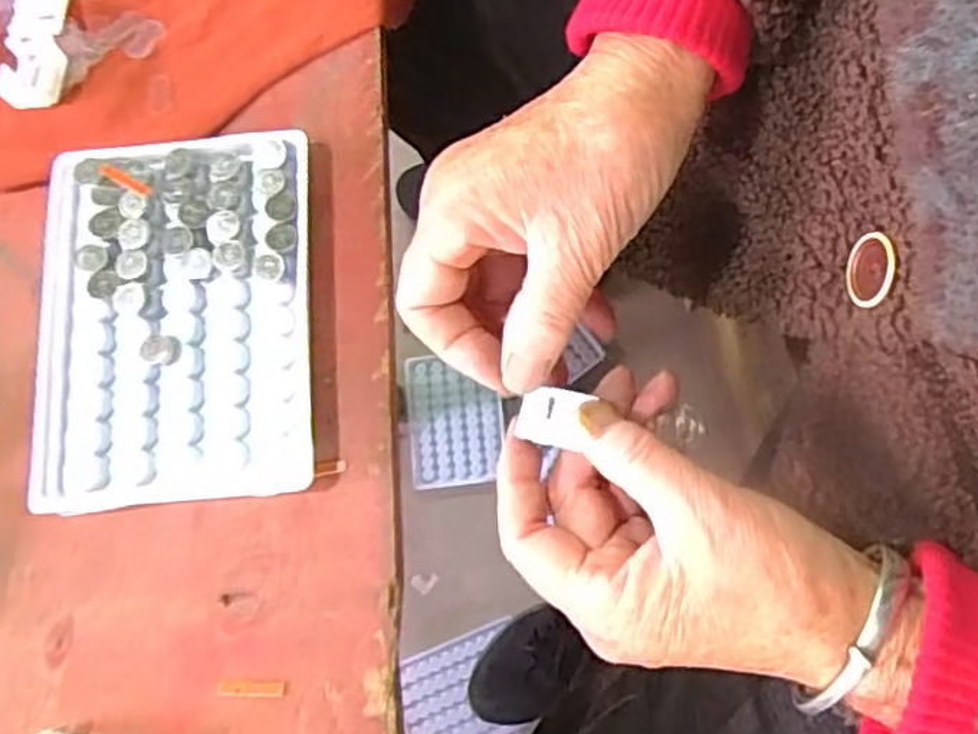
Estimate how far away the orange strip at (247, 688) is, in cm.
27.1
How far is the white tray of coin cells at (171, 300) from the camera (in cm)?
29.5
